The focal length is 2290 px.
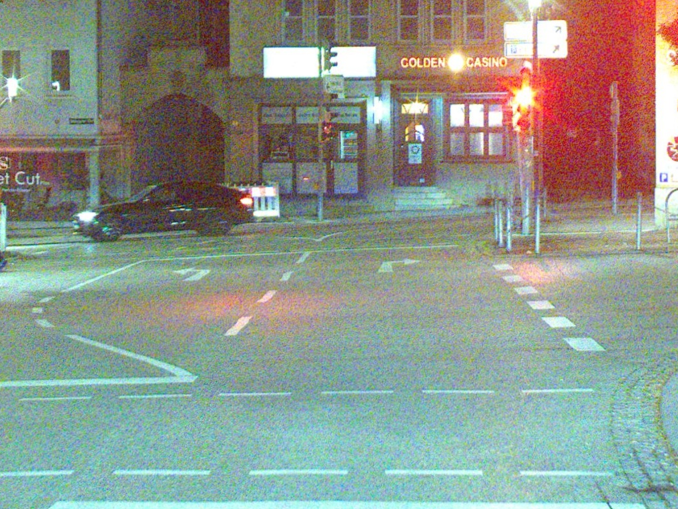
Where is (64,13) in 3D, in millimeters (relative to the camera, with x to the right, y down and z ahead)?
(-8212, -7133, 68544)

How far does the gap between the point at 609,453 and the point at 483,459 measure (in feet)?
2.50

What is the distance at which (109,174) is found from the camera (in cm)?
7040

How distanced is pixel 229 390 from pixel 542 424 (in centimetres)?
314

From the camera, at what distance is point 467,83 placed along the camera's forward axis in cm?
6894

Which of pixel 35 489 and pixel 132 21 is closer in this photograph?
pixel 35 489

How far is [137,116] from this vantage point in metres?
69.7

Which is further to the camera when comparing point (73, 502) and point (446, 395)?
point (446, 395)

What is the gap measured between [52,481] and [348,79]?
55.2 metres

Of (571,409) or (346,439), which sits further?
(571,409)

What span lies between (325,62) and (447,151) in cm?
481

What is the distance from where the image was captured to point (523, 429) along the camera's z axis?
551 inches

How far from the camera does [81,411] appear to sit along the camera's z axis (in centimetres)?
1508

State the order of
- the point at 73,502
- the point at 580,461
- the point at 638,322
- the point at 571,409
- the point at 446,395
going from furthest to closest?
the point at 638,322 > the point at 446,395 > the point at 571,409 > the point at 580,461 > the point at 73,502

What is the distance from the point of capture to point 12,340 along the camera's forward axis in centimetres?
2238

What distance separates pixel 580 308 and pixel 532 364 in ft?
23.1

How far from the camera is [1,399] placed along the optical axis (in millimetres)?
16282

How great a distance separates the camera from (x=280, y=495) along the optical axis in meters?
11.1

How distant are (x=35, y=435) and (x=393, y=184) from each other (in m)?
55.7

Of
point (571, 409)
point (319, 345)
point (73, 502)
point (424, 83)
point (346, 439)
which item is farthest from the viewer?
point (424, 83)

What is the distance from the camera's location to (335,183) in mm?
66310

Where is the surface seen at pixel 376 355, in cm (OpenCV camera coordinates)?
(32, 85, 1942)

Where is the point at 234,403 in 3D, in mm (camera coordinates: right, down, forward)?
(-707, 1005, 15573)
